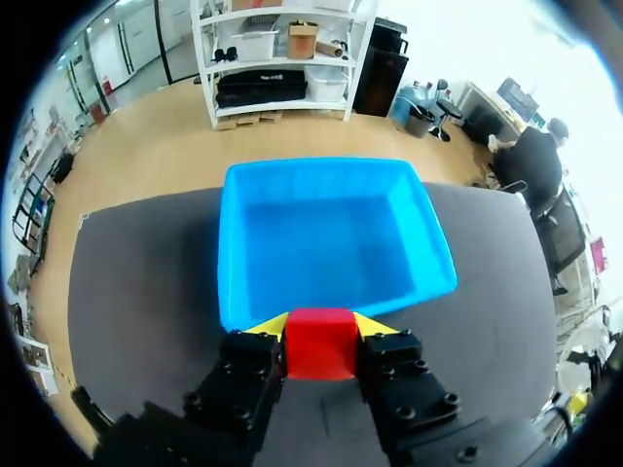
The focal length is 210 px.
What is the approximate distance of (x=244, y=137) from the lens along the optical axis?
130.2cm

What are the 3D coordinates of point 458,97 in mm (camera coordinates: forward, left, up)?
(1538, -1580, 1617)

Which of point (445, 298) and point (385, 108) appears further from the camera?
point (385, 108)

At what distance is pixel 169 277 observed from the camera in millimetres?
210

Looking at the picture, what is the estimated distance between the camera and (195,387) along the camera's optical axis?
158 millimetres

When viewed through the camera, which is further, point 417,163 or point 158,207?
point 417,163

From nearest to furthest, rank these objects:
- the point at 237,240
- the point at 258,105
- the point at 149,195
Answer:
the point at 237,240
the point at 149,195
the point at 258,105

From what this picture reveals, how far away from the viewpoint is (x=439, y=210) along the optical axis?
30.3 centimetres

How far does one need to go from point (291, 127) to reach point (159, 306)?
1.515 m

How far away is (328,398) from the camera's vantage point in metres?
0.175

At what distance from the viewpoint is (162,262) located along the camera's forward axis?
21.7cm

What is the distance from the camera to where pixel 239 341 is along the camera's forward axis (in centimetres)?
7.4

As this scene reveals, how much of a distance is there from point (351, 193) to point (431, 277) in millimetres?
151

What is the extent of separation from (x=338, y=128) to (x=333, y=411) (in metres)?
1.659

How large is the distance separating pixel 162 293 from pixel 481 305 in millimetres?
467

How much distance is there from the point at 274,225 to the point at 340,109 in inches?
62.23

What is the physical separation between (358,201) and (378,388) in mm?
254

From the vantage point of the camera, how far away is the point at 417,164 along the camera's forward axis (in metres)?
1.394

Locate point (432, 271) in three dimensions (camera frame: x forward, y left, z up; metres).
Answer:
(0.207, -0.128, -0.039)

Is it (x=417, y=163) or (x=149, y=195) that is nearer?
(x=149, y=195)

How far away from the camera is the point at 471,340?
0.707ft

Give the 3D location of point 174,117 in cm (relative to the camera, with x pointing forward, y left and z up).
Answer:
(139.7, 147.0, 121.7)

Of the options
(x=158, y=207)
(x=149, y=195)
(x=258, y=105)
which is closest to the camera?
(x=158, y=207)
